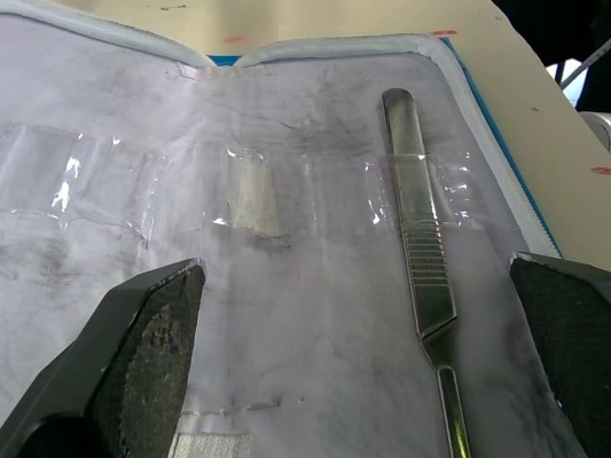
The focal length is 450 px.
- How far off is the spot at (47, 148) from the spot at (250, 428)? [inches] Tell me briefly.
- Estimated: 3.8 inches.
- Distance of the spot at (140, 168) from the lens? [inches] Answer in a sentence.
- I'd estimate 5.1 inches.
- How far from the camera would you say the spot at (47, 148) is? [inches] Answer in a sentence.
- Its depth is about 5.1 inches.
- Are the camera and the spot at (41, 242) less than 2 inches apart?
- no
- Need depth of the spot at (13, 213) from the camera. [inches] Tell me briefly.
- Close to 4.5 inches.
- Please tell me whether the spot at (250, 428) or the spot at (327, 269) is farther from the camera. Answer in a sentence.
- My answer is the spot at (327, 269).
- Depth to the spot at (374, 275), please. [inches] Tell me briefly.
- Estimated at 4.3 inches.
